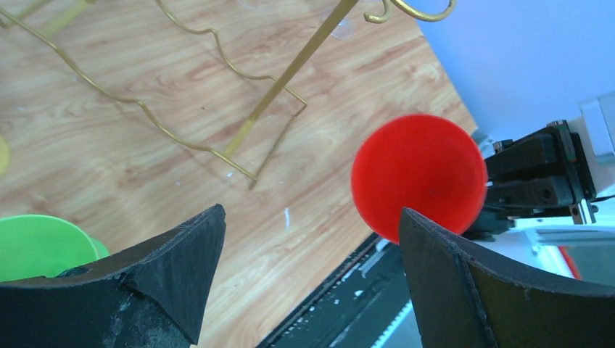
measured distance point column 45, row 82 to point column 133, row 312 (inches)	16.6
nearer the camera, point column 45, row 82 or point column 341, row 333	point column 45, row 82
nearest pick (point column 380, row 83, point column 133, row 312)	point column 133, row 312
